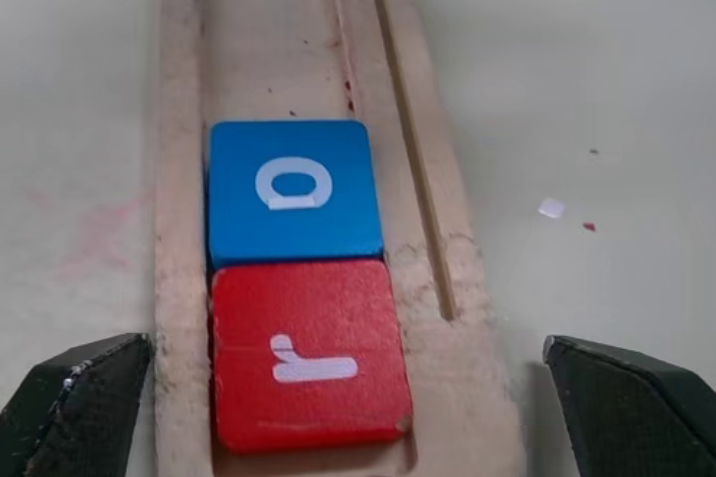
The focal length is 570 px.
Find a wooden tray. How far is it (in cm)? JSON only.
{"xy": [265, 42], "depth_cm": 12.4}
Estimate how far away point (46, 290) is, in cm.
10.7
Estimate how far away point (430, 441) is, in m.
0.091
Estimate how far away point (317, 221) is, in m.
0.098
